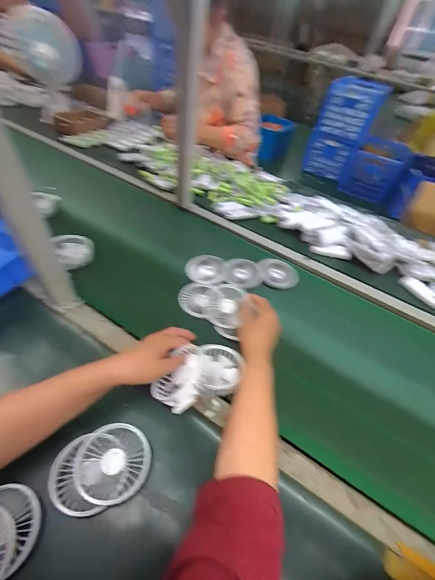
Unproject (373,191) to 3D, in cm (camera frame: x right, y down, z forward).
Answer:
(138.6, -87.2, 239.8)

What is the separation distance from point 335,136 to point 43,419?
107.35 inches

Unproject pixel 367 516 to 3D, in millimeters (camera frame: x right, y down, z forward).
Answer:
(198, 299, 356)

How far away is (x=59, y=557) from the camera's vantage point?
0.31m

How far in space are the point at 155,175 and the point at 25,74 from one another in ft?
3.32

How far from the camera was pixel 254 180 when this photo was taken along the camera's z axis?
855 millimetres

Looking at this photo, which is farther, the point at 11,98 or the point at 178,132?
the point at 11,98

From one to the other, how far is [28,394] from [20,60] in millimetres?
1674

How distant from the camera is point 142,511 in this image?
1.128 feet

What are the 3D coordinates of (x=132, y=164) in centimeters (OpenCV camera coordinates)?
(-28.6, -42.3, 90.7)

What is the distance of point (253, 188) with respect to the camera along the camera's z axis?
2.710 feet

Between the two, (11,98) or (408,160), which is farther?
(408,160)

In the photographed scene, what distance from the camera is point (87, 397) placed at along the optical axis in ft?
1.14

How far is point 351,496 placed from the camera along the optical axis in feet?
1.22

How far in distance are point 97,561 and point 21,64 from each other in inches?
72.65

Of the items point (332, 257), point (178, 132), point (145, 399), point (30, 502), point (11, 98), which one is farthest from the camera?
point (11, 98)

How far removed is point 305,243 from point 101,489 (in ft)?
2.22

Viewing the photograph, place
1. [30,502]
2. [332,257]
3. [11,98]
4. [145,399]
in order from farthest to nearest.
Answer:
1. [11,98]
2. [332,257]
3. [145,399]
4. [30,502]

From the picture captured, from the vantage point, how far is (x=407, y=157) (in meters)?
2.17

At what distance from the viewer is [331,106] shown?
7.078ft

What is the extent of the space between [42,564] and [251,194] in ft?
2.75

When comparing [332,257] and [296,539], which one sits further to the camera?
[332,257]

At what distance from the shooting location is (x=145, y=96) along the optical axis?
108.1cm
